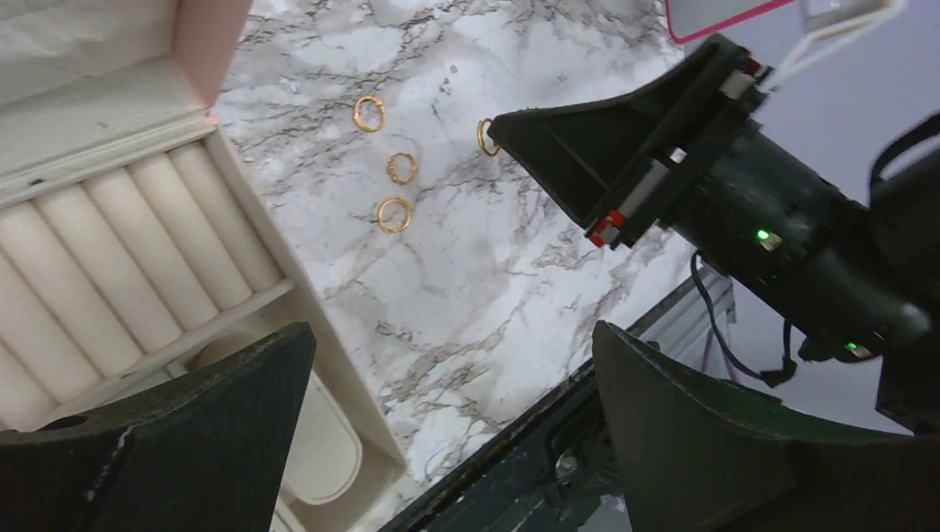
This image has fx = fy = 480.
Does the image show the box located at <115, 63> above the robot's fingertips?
Yes
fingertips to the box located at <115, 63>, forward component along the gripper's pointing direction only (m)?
0.054 metres
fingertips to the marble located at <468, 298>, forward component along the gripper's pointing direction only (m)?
0.130 metres
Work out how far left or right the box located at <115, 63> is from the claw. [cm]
Left: 9.6 centimetres
